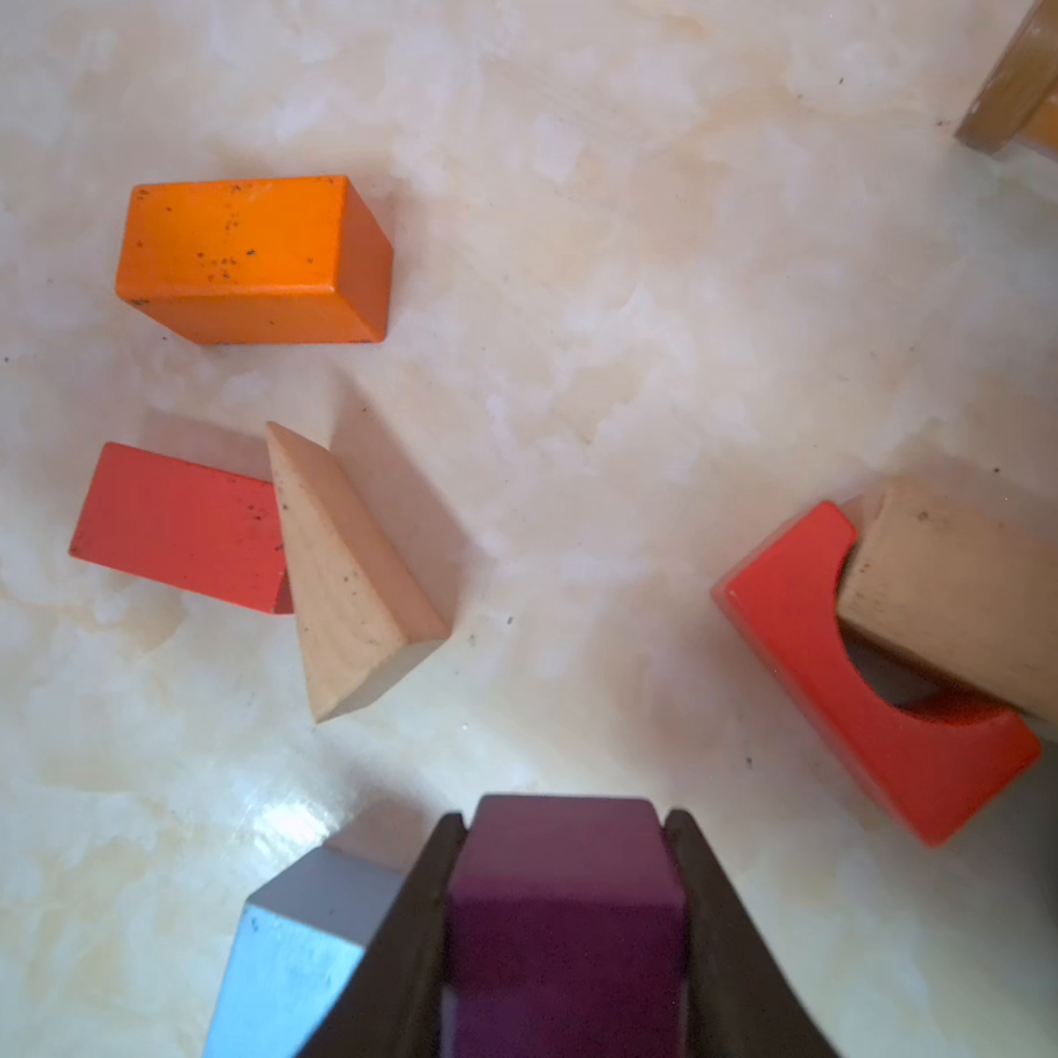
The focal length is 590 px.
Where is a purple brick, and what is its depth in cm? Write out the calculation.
Position in the image: (568, 909)
Endpoints: (448, 926), (686, 926)
Span in the image = 686 - 448 = 238 px
Actual span ≈ 2.8 cm
Depth = focal length · actual span / span in the image = 590 · 2.8 / 238 = 6.9 cm
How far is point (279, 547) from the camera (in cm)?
14.5
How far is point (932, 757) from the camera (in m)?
0.11
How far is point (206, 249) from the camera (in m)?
0.14
